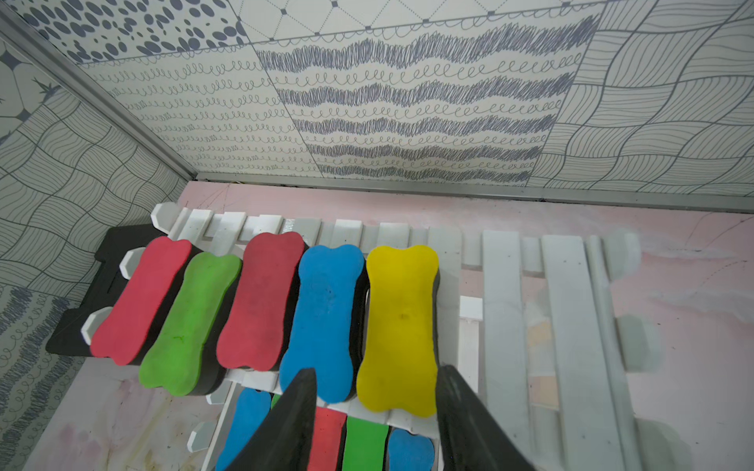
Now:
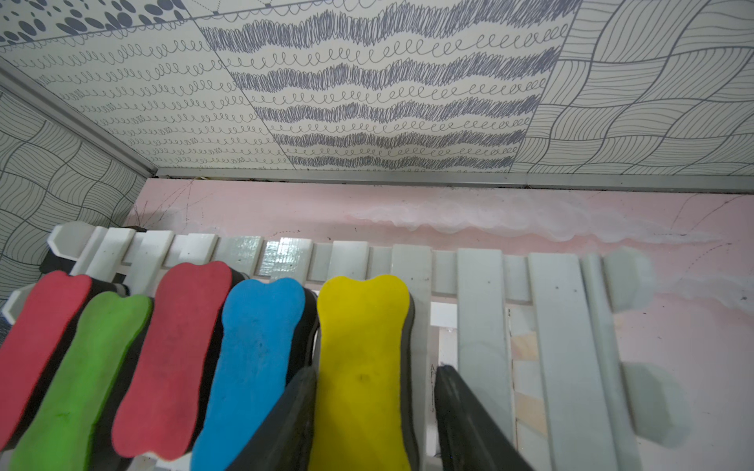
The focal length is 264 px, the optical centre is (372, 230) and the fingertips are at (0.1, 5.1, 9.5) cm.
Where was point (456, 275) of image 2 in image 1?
[482, 251]
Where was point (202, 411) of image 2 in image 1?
[286, 337]
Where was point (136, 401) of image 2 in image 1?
[233, 329]
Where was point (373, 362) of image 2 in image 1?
[411, 305]
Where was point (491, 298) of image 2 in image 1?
[511, 268]
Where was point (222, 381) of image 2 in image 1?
[301, 316]
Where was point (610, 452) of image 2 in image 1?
[605, 381]
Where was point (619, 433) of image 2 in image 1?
[612, 367]
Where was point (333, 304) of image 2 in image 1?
[379, 265]
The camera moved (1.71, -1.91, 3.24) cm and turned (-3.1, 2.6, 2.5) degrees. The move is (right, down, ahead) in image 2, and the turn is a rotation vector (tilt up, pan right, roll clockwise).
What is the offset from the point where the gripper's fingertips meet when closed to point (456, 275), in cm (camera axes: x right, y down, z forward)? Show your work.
Match in image 1: (482, 251)
Lens distortion: small
Corrected for the turn = (482, 251) rotated by (3.1, -2.6, -2.5) degrees = (468, 232)
Shift in y = 232 - 275 = -43 px
Pixels from centre = 232 - 230 = 2 px
Depth = (focal length · move down - pixels from centre · move ahead) / shift = (264 · (-1.91) - 2 · 3.24) / (-43) = (-504.24 - 6.48) / (-43) = -510.72 / (-43) = 11.9 cm
Right of the camera = (x - centre x) · depth / focal length = (456 - 372) · 11.9 / 264 = 3.8 cm
Down from the camera = (y - centre y) · depth / focal length = (275 - 230) · 11.9 / 264 = 2.0 cm
From the fingertips = (right, down, depth) - fingertips = (3.8, 2.0, 11.9) - (0.1, 5.1, 9.5) = (3.7, -3.1, 2.4) cm
Between the fingers? no
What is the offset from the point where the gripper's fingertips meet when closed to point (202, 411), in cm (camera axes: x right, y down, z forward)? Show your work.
Match in image 1: (286, 337)
Lens distortion: small
Corrected for the turn = (286, 337) rotated by (3.1, -2.6, -2.5) degrees = (279, 326)
Shift in y = 326 - 411 = -85 px
Pixels from centre = 326 - 230 = 96 px
Depth = (focal length · move down - pixels from centre · move ahead) / shift = (264 · (-1.91) - 96 · 3.24) / (-85) = (-504.24 - 311.04) / (-85) = -815.28 / (-85) = 9.6 cm
Right of the camera ≈ -6.2 cm
Down from the camera ≈ 6.1 cm
From the fingertips = (right, down, depth) - fingertips = (-6.2, 6.1, 9.6) - (0.1, 5.1, 9.5) = (-6.3, 1.0, 0.1) cm
Between the fingers? no
